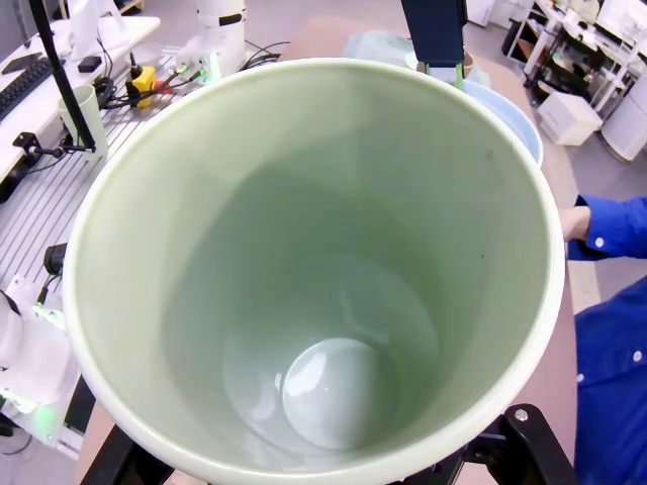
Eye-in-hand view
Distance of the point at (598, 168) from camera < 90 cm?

No.

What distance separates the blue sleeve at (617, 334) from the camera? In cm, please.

39.5 cm.

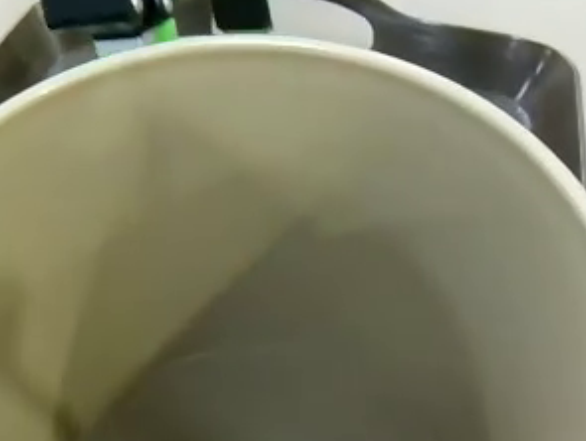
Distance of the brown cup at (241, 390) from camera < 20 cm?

Yes.

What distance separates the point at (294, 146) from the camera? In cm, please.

12.3 cm.

